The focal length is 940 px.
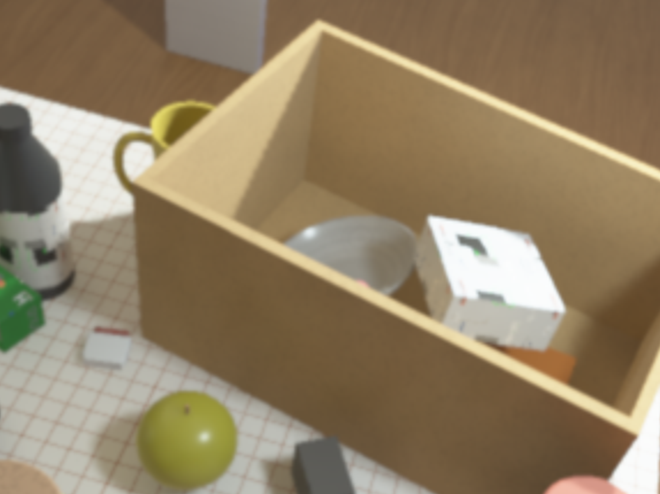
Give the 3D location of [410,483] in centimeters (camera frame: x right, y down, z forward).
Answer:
(6.3, 18.4, 71.3)

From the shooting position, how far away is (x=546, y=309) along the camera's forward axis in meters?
0.687

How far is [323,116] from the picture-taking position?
88.5 cm

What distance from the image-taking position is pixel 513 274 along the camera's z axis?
71.5 centimetres

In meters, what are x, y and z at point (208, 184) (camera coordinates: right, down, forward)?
(-0.095, -0.048, 0.756)

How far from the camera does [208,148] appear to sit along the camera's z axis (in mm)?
729

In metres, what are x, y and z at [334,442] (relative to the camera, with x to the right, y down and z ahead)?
(0.003, 0.144, 0.682)

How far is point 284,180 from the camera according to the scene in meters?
0.898

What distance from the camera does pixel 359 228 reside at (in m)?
0.844

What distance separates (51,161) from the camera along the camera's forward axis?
2.409ft

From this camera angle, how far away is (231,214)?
0.821 m

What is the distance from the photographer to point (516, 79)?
2293 millimetres
